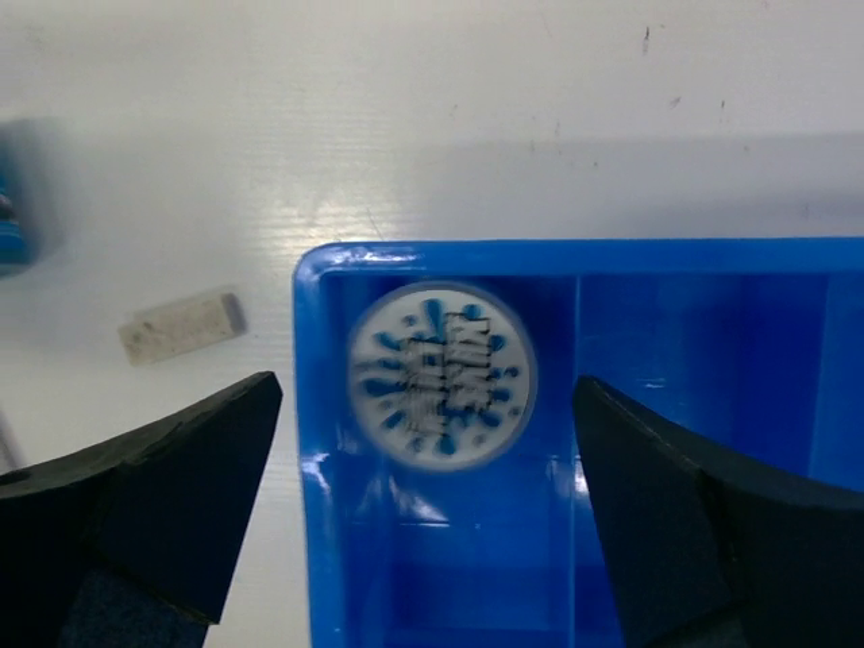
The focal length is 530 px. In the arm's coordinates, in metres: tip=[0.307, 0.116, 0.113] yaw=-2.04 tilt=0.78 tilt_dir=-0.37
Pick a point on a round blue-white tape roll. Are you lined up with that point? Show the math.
Round blue-white tape roll: at (442, 371)
Going straight down, the gripper lands at: (433, 372)
Error right in the picture: about 0.004 m
Error up in the picture: about 0.000 m
Picture right, in the arm's axes = (cos(yaw), sin(yaw)) = (cos(-2.04), sin(-2.04)) = (-0.452, -0.892)
Picture up, in the arm's axes = (-sin(yaw), cos(yaw)) = (0.892, -0.452)
Move = error right * picture right + error up * picture up = 0.004 * (-0.452, -0.892) + 0.000 * (0.892, -0.452) = (-0.002, -0.004) m
Target = tip + move = (0.307, 0.116) + (-0.002, -0.004) = (0.305, 0.112) m
Distance to move = sqrt((-0.002)^2 + (-0.004)^2) = 0.004 m
Lined up (within 0.02 m)? 0.004 < 0.02, so yes
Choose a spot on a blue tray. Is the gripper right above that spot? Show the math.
Blue tray: at (733, 336)
Going straight down, the gripper lands at: (433, 372)
Error right in the picture: about 0.125 m
Error up in the picture: about 0.004 m
Picture right, in the arm's axes = (cos(yaw), sin(yaw)) = (cos(-2.04), sin(-2.04)) = (-0.452, -0.892)
Picture up, in the arm's axes = (-sin(yaw), cos(yaw)) = (0.892, -0.452)
Move = error right * picture right + error up * picture up = 0.125 * (-0.452, -0.892) + 0.004 * (0.892, -0.452) = (-0.053, -0.113) m
Target = tip + move = (0.307, 0.116) + (-0.053, -0.113) = (0.254, 0.003) m
Distance to move = sqrt((-0.053)^2 + (-0.113)^2) = 0.125 m
Lined up (within 0.02 m)? 0.125 >= 0.02, so no
